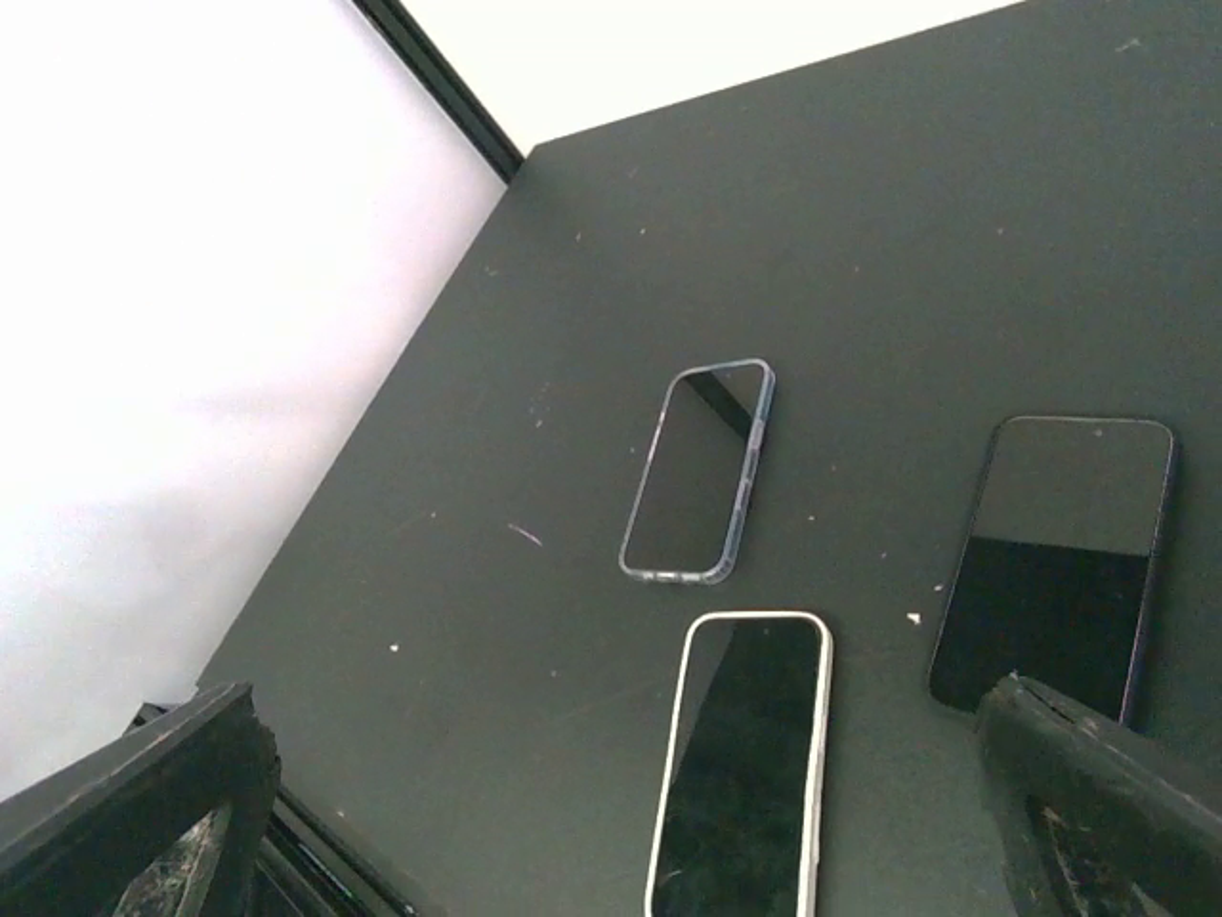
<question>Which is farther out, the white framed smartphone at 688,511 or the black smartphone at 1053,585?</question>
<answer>the white framed smartphone</answer>
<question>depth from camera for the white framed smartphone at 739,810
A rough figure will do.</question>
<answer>13 in</answer>
